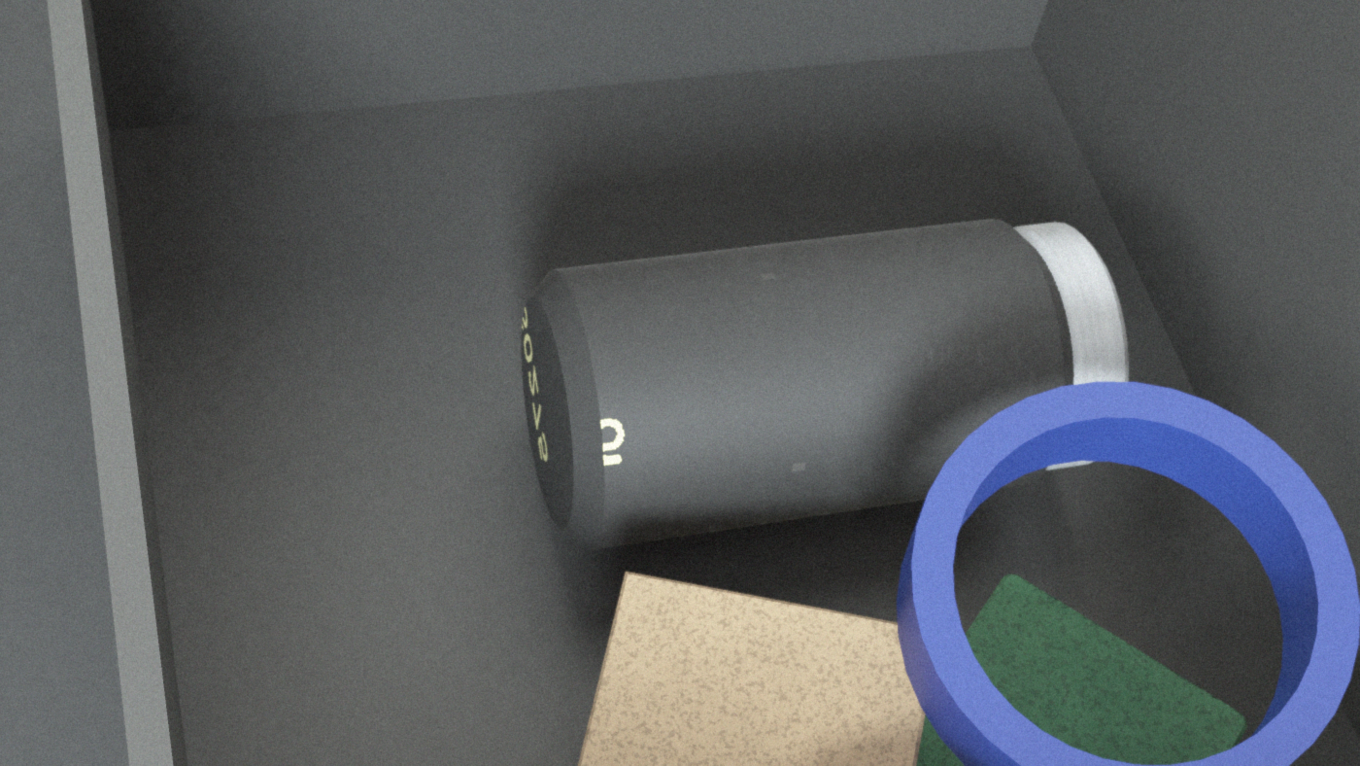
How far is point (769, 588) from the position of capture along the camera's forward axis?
0.516m

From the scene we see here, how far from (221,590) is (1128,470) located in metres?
0.245

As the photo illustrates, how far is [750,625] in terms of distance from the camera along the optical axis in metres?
0.438

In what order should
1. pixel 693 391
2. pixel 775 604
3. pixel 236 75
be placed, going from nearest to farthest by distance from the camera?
1. pixel 775 604
2. pixel 693 391
3. pixel 236 75

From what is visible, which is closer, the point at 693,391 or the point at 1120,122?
the point at 693,391

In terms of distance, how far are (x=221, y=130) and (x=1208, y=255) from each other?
28.2 cm

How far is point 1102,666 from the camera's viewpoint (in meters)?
0.486

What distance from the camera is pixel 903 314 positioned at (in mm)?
485

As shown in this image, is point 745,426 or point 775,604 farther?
point 745,426

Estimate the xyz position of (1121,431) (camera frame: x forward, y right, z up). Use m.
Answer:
(0.438, 0.096, -0.010)

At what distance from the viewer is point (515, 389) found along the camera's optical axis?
0.541m

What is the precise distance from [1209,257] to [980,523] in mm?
99

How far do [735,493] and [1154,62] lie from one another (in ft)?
0.626

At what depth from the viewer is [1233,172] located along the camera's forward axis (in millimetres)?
537

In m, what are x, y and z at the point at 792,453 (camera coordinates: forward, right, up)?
(0.479, 0.027, -0.017)

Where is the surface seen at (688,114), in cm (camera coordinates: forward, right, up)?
(60.8, 0.2, 8.1)

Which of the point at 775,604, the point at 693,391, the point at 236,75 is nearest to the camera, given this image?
the point at 775,604

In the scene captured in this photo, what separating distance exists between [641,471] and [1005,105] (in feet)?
0.728

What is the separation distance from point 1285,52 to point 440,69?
237 millimetres

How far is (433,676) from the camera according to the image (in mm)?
489

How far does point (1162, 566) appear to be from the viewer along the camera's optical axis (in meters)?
0.536

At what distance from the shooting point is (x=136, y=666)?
299 millimetres
